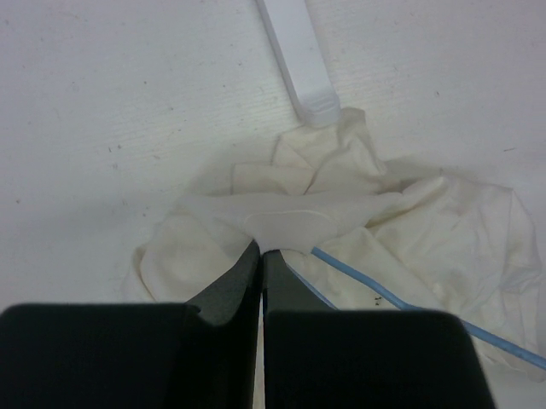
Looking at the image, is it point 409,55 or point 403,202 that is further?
point 409,55

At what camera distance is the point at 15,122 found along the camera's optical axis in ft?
0.85

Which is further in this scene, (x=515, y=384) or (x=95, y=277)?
(x=515, y=384)

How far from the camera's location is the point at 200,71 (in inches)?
10.30

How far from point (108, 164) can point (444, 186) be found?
0.26 m

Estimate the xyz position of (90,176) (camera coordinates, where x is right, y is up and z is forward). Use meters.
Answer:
(-0.153, 0.025, 0.270)

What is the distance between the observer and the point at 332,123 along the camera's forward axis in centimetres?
27.4

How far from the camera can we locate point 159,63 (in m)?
0.26

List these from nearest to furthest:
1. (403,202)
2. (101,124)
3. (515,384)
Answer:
(403,202) < (101,124) < (515,384)

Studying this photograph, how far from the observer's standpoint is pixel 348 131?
0.28m

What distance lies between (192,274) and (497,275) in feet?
0.74

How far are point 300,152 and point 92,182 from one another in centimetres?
17.3

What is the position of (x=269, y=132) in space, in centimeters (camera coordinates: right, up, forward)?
(-0.8, 6.1, 27.3)

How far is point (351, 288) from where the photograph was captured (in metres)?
0.24

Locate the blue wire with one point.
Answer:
(392, 298)

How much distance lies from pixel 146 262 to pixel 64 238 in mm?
98

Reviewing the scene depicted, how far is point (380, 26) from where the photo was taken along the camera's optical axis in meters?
0.26

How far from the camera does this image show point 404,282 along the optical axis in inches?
9.53
